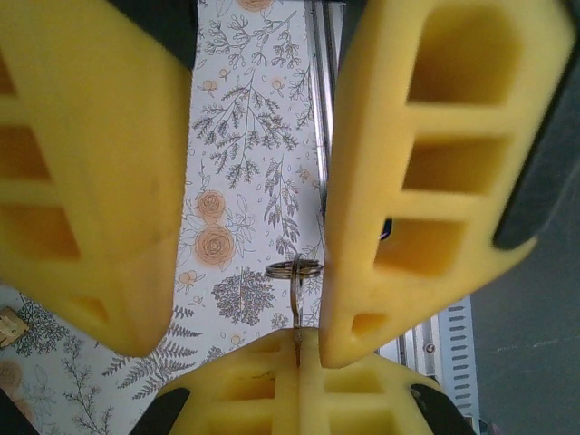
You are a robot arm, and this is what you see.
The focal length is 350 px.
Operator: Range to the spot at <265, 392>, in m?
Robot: 0.073 meters from the camera.
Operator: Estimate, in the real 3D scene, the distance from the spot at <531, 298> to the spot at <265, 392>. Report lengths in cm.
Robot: 43.0 centimeters
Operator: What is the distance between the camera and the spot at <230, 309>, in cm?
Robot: I'd say 35.8 centimeters.
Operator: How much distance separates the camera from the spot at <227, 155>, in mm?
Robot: Looks like 357 millimeters.
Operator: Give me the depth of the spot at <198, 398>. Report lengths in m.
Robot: Somewhere near 0.062 meters.
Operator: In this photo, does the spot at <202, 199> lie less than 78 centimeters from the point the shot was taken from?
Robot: yes
